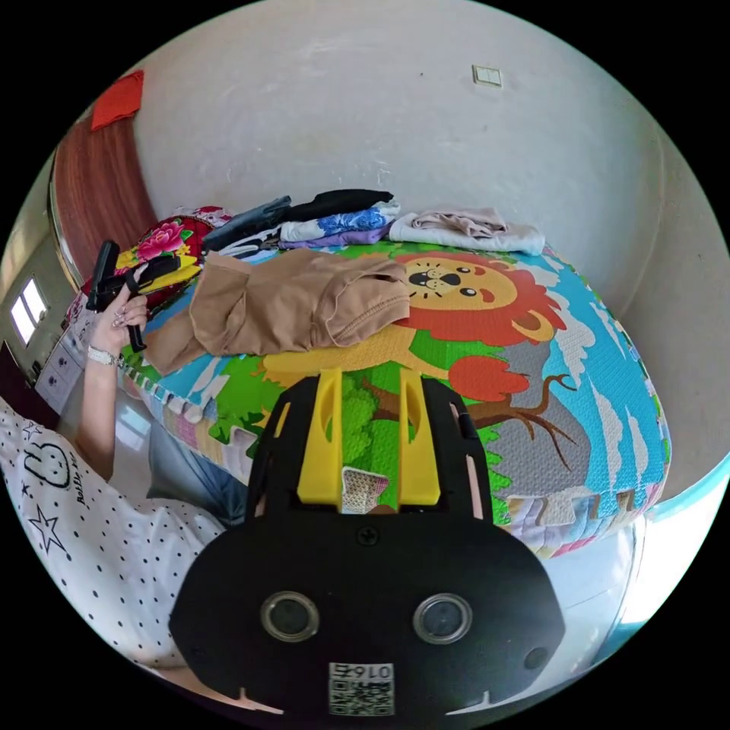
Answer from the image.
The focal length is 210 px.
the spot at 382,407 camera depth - 9.4 inches
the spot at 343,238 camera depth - 24.6 inches
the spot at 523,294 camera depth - 13.9 inches
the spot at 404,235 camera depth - 23.1 inches
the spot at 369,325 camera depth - 11.8 inches
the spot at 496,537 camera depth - 1.6 inches
